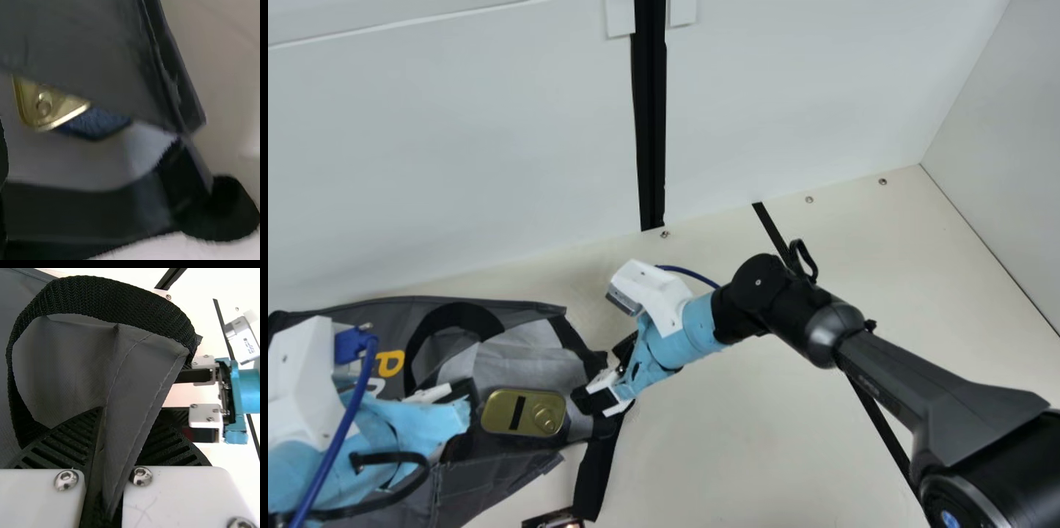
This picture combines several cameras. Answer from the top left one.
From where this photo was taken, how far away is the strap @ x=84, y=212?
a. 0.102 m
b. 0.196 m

b.

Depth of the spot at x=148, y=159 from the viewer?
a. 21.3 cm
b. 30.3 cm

a.

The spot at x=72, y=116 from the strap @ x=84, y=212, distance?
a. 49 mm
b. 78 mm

a.

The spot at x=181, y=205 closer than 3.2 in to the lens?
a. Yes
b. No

b.

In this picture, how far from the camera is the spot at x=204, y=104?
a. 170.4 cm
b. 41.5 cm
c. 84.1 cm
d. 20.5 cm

d.

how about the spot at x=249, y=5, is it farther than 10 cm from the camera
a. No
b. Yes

b.

